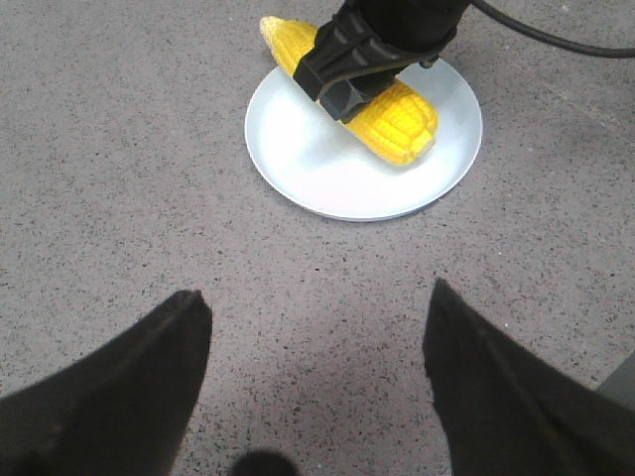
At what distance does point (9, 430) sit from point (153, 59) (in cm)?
44.9

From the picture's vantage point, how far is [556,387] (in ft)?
0.254

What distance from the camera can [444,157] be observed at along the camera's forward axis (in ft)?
1.224

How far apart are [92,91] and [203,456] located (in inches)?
12.95

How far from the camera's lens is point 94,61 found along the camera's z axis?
0.464 meters

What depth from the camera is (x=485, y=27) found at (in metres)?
0.452

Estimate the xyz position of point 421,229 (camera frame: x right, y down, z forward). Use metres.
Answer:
(0.073, 0.010, 0.347)

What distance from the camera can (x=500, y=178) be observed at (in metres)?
0.366

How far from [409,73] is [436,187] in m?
0.120

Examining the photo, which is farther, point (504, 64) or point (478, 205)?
point (504, 64)

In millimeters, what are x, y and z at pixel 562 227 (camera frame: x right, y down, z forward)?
(170, 8, 341)

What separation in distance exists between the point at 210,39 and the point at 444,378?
438 millimetres

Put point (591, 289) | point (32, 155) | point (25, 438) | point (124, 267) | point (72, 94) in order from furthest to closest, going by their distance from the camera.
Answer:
point (72, 94) → point (32, 155) → point (124, 267) → point (591, 289) → point (25, 438)

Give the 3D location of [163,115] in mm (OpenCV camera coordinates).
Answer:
(-134, -87, 422)

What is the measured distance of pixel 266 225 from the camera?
0.357m

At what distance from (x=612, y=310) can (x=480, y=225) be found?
9.5cm

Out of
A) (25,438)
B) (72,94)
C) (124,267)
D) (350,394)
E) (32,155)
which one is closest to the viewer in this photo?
(25,438)

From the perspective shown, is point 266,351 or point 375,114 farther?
point 375,114

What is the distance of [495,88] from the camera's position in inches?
16.22

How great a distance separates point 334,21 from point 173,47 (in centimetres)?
24.8

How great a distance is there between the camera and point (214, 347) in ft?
1.028

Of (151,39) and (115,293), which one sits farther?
(151,39)

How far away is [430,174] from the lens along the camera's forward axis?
366 mm
